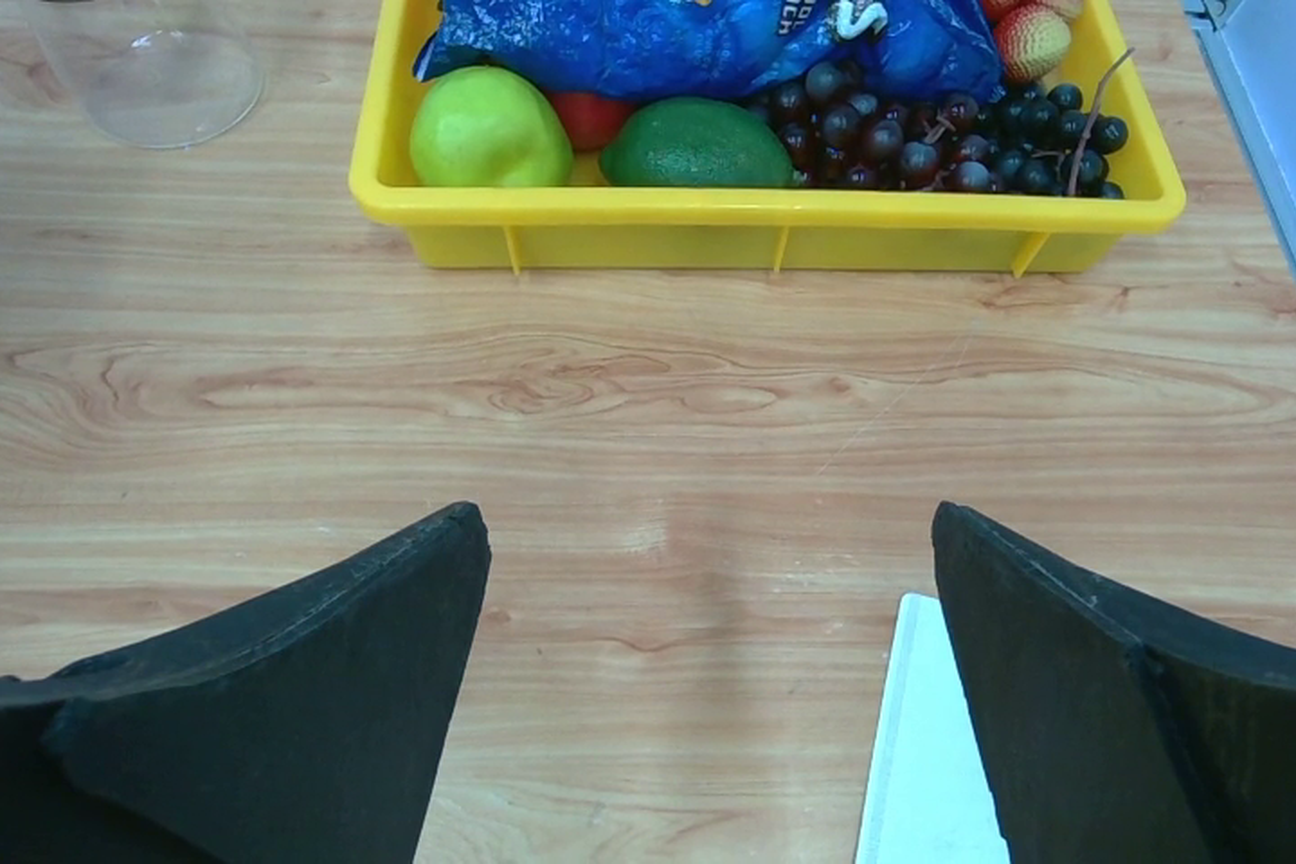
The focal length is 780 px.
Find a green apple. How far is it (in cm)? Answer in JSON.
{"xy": [486, 134], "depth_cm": 32.5}
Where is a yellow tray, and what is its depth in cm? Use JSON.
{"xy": [587, 224], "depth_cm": 32.9}
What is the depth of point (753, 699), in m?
0.30
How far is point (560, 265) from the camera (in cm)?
37.4
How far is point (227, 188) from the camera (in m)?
0.38
